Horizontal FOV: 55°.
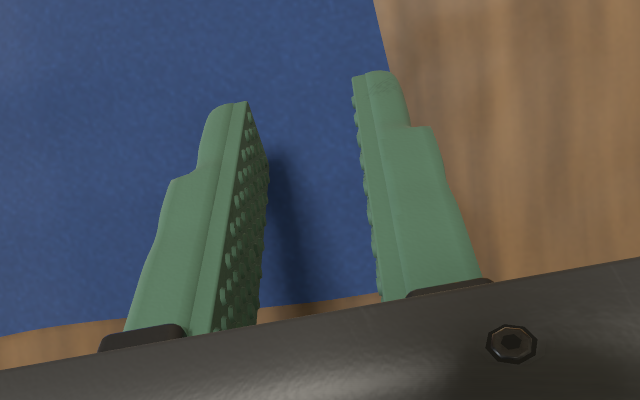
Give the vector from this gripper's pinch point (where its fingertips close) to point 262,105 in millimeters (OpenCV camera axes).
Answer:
(-14, -9, 28)

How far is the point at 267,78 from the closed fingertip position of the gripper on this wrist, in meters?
0.03

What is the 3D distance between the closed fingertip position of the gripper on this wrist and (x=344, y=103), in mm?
28

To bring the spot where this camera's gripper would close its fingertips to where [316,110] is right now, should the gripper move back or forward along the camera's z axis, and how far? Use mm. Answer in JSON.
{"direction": "forward", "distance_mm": 26}

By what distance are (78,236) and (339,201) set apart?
0.08 m

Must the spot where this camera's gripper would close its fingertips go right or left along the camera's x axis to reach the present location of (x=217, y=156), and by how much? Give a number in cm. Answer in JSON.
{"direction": "left", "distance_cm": 1.9}

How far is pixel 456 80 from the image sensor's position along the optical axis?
17.4cm

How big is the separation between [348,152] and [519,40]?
57mm

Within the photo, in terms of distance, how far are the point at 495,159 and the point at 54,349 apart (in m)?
0.15

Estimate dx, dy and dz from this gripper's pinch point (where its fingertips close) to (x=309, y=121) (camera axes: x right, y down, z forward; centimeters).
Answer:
(0.0, -0.4, 2.7)

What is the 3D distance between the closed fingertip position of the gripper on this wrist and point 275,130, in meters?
0.03

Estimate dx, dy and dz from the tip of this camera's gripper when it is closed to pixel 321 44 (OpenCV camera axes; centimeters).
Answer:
(0.3, -2.6, 2.5)

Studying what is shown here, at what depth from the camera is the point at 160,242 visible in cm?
10.8

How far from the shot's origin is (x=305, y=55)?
0.18 m

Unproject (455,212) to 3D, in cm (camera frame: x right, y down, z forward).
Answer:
(2.1, 0.2, 9.6)

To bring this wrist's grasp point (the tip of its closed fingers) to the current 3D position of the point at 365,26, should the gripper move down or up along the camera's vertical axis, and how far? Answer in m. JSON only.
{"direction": "up", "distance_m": 0.031}

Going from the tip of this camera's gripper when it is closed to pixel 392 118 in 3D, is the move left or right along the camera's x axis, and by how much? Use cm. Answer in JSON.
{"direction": "right", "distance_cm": 1.8}

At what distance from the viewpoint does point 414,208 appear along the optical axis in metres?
0.10

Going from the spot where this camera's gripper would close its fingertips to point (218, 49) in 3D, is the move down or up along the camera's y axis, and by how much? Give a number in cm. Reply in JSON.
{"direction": "up", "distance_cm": 2.5}

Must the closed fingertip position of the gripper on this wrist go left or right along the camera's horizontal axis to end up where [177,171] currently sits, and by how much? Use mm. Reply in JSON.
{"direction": "left", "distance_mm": 40}
